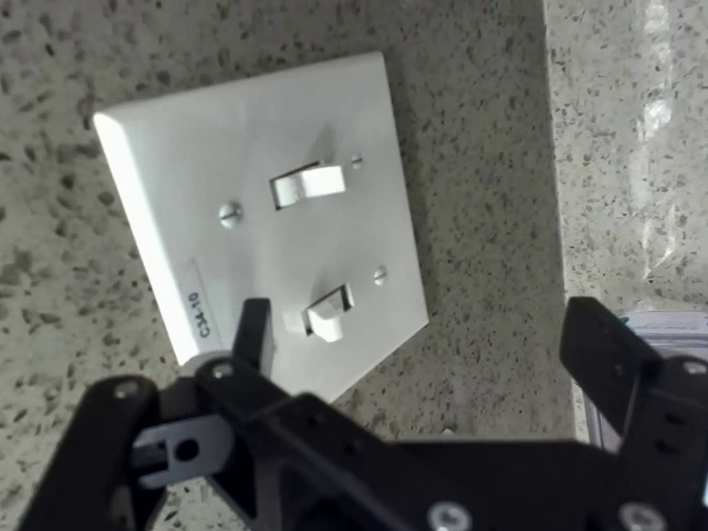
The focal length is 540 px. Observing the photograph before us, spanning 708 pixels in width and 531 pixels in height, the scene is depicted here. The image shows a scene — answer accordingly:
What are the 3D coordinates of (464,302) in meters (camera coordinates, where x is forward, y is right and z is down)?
(0.270, 0.054, 0.018)

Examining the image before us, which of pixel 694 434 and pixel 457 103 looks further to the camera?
pixel 457 103

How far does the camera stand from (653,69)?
28.7 centimetres

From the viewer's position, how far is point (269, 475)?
9.4 centimetres

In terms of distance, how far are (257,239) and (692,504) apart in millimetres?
123

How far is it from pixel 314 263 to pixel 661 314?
0.226 metres

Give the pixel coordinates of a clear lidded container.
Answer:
(692, 324)

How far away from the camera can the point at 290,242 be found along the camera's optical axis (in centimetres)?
17.5

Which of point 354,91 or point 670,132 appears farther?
point 670,132

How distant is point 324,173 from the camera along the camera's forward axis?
0.174 metres

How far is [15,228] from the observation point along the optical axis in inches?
4.61

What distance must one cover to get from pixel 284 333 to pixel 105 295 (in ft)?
0.199

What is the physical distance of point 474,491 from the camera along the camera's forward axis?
0.276ft

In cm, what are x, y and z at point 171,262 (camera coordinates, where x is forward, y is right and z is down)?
(14.2, -4.9, -0.1)

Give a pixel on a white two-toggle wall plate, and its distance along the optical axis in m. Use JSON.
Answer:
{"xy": [241, 141], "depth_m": 0.158}

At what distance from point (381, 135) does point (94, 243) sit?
0.116 m

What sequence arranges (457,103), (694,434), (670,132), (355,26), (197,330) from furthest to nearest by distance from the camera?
(670,132)
(457,103)
(355,26)
(197,330)
(694,434)

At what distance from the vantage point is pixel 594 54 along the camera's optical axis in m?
0.301

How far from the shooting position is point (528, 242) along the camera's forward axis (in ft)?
1.048
